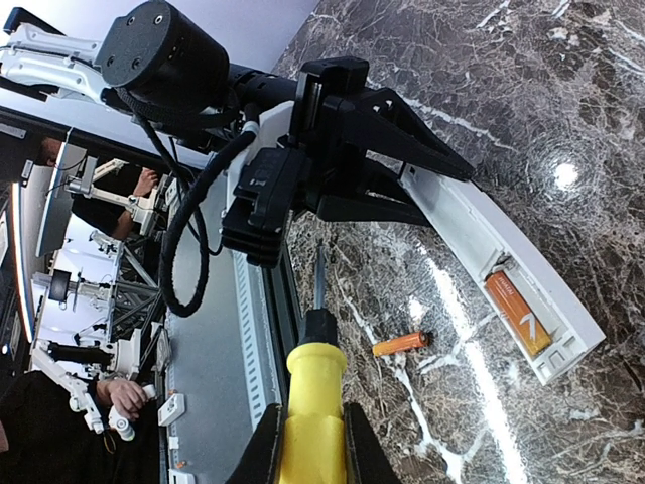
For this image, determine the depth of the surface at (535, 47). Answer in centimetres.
approximately 18.2 centimeters
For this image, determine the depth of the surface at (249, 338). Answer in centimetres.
approximately 40.9 centimeters
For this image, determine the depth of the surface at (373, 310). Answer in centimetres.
approximately 26.1 centimeters
